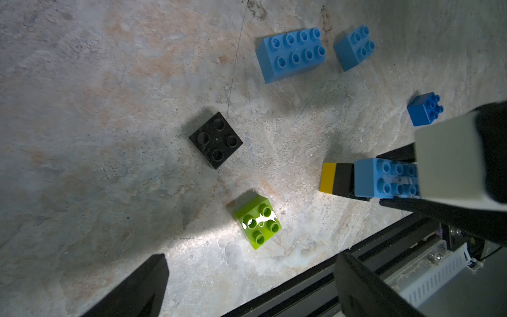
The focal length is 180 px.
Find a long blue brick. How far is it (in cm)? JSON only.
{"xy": [291, 53], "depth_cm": 16.6}
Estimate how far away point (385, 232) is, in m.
0.247
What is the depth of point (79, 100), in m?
0.127
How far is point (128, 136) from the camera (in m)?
0.138
